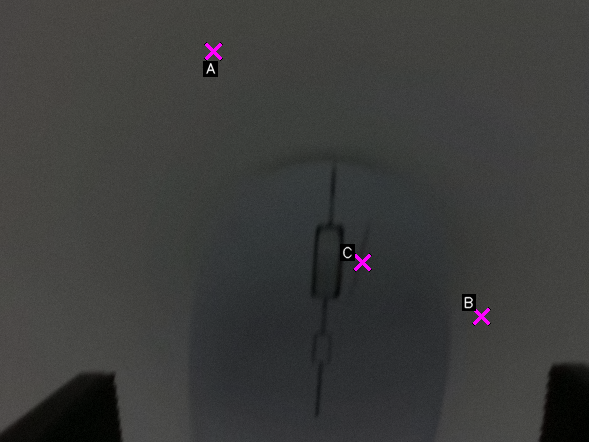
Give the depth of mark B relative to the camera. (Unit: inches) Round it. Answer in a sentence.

Mark B sits about 7 inches away.

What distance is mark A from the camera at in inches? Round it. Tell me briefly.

6 inches from the camera.

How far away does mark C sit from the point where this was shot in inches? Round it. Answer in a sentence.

I'd say 6 inches.

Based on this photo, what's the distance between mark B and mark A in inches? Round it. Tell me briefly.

Close to 4 inches.

